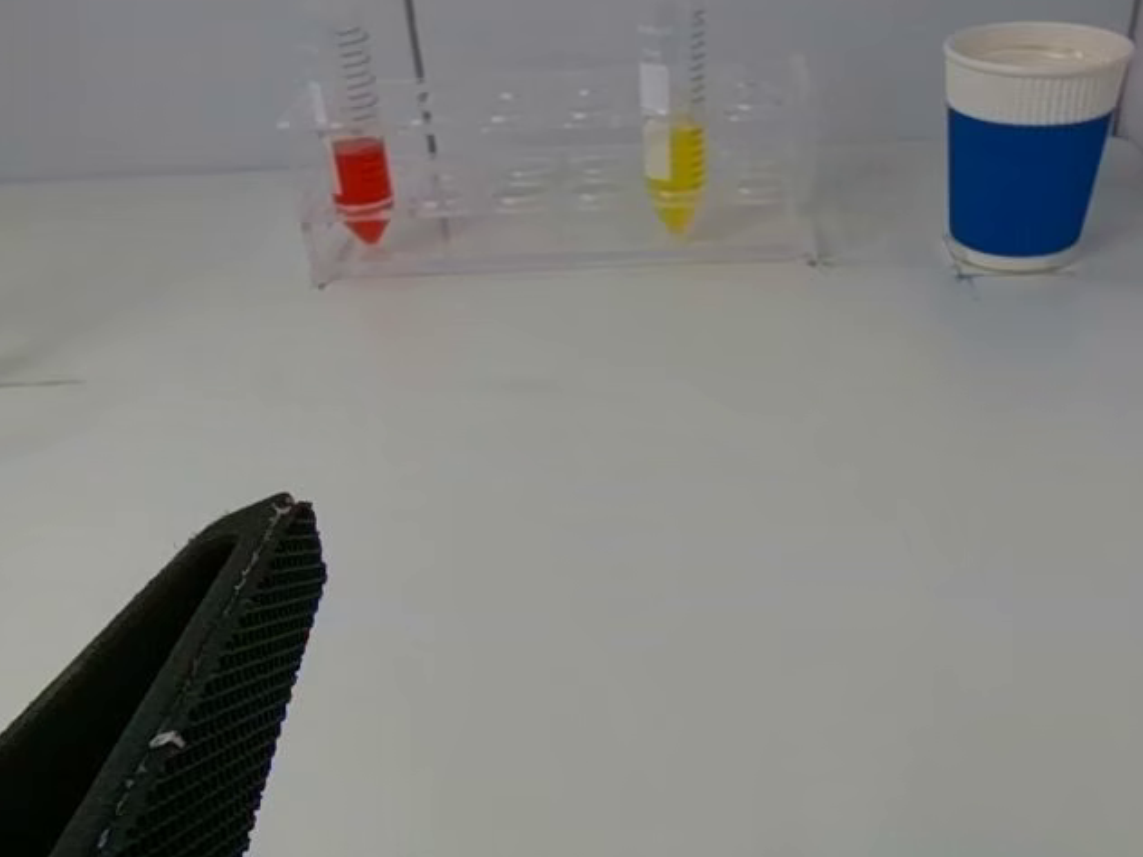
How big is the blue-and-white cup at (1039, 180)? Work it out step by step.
Actual span ≈ 11.0 cm
Endpoints: (1039, 22), (1039, 270)
Span in the image = 270 - 22 = 248 px
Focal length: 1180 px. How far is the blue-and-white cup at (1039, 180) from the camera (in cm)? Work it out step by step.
Depth = focal length × actual span / span in the image = 1180 × 11.0 / 248 = 52.3 cm
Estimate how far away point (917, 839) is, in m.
0.275
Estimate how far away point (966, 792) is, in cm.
28.6
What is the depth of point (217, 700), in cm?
9.8
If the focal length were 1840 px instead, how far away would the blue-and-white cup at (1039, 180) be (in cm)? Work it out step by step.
Depth = focal length × actual span / span in the image = 1840 × 11.0 / 248 = 81.6 cm
